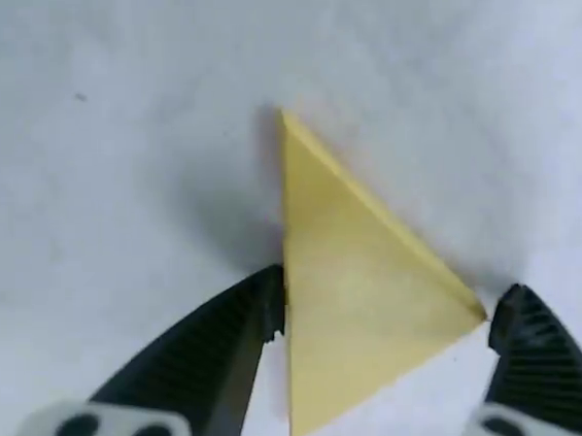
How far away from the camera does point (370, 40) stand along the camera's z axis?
9.6 centimetres

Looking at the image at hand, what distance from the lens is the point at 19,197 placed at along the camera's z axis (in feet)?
0.390

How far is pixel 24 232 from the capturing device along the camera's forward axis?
0.406 ft

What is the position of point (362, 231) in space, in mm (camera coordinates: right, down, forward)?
(17, 3, 113)

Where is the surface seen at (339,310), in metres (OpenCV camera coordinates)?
(0.013, 0.025, 0.124)

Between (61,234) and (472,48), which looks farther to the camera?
(61,234)

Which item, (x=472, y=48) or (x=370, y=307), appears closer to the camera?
(x=472, y=48)

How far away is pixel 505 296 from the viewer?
0.375ft

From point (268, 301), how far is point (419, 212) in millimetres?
43

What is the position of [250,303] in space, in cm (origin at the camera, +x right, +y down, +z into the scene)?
(-0.9, 2.0, 11.0)

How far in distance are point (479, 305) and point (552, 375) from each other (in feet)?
0.116

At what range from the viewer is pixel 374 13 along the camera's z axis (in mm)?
94

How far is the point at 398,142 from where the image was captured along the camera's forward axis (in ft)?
0.347

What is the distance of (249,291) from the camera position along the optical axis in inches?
4.48

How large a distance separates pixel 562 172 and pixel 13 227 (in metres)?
0.136

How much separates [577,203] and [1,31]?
0.135 meters

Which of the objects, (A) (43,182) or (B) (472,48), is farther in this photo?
(A) (43,182)

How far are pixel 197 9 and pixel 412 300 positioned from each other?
0.086 m

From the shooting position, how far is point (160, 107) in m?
0.106

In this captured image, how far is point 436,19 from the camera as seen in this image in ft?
0.305

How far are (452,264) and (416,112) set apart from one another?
4.2cm
